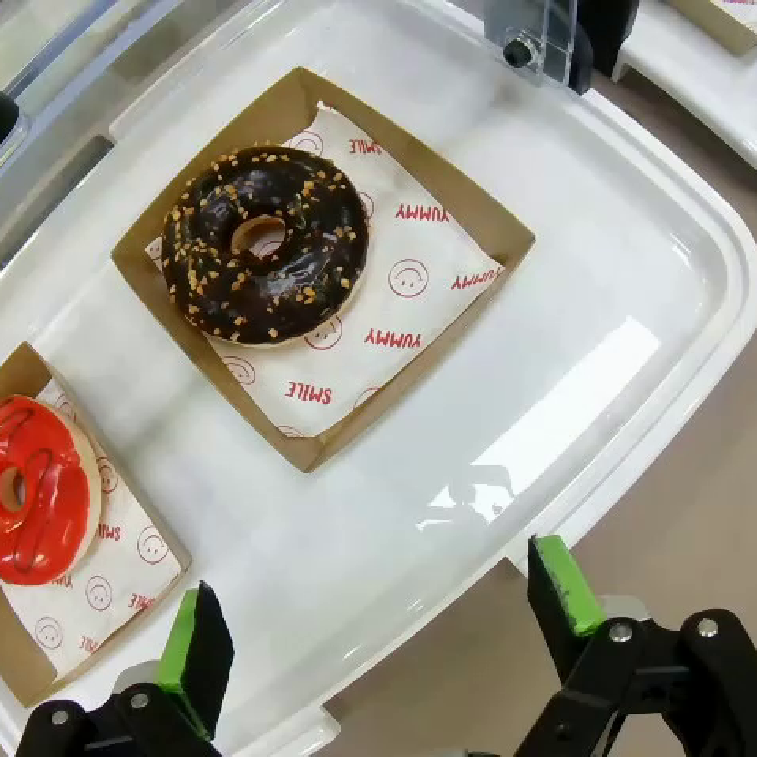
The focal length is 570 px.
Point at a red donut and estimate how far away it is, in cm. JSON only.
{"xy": [18, 442], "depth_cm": 23.6}
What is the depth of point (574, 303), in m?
0.238
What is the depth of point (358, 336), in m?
0.251
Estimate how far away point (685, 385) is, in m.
0.209
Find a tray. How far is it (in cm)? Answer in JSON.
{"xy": [630, 308], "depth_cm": 23.1}
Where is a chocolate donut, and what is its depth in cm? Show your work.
Pixel: (245, 298)
Opposite edges: (163, 244), (366, 244)
Size in the image = 366 − 163 = 203 px
Real size ≈ 9.1 cm
Depth = focal length × real size ÷ size in the image = 570 × 9.1 ÷ 203 = 25.6 cm
